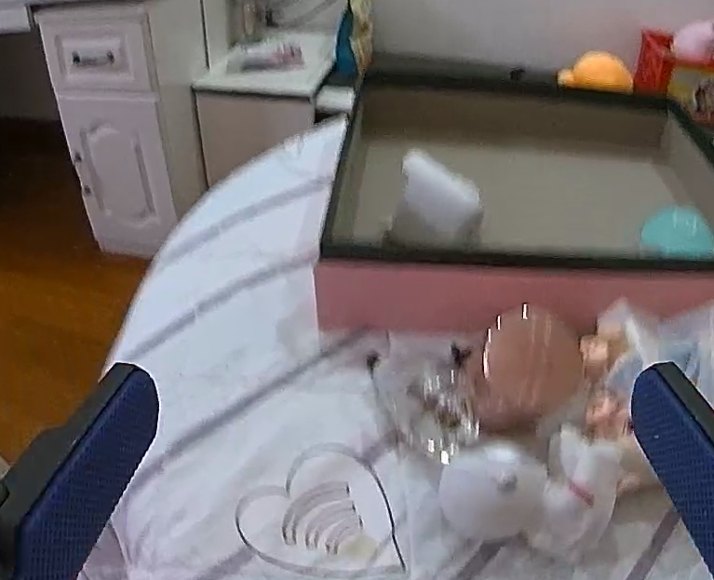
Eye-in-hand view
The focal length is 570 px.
Input: what's the real distance the point at (322, 564) to the point at (518, 300)
Give it in m.
Output: 0.162
Input: Estimate depth: the point at (518, 300). Give it in m.
Output: 0.289
Input: Work out how far the point at (683, 364) is from the camera's viewpoint. Give it in m.
Output: 0.204
Input: Can you tell if the point at (70, 224) is more than 0.81 meters away from the camera? (Y/N)
Output: Y
Input: what depth is the point at (322, 564) at
Give it in m.
Output: 0.213
